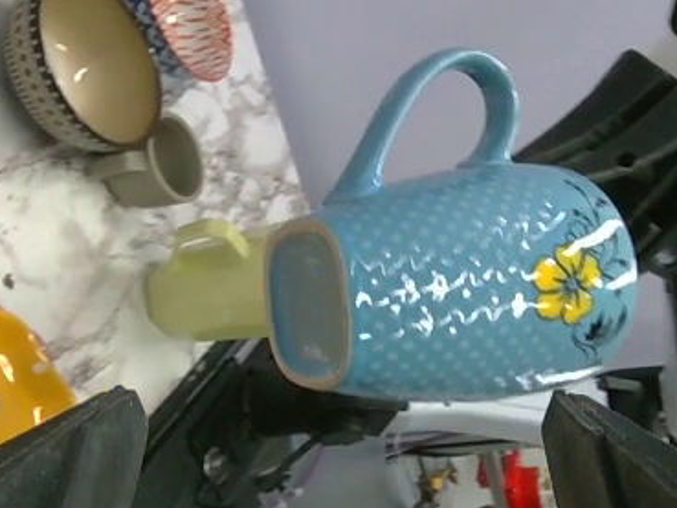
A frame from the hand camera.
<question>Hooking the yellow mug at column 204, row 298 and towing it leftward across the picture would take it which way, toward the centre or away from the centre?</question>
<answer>away from the centre</answer>
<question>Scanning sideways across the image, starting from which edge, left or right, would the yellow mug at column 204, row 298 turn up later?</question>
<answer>right</answer>
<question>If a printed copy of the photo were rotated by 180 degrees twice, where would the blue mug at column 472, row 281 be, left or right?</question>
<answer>right</answer>
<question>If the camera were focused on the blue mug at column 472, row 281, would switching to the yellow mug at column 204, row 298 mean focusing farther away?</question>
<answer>yes</answer>
